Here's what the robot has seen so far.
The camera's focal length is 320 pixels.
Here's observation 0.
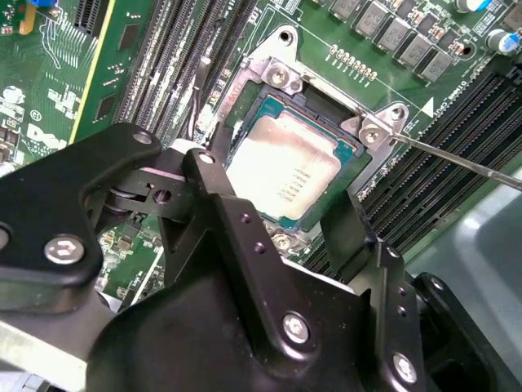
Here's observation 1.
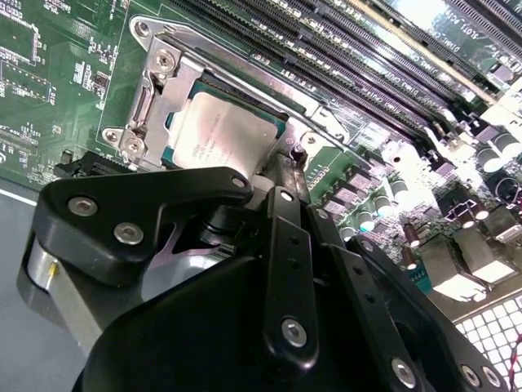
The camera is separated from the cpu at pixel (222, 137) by 0.15 metres.
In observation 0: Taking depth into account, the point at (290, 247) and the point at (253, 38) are 0.10 metres apart.
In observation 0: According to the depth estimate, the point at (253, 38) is 0.13 metres from the camera.
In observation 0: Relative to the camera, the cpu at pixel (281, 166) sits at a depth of 0.15 metres.
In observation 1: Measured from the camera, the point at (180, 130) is 0.15 metres away.
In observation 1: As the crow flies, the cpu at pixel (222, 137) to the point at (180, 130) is 0.02 metres.
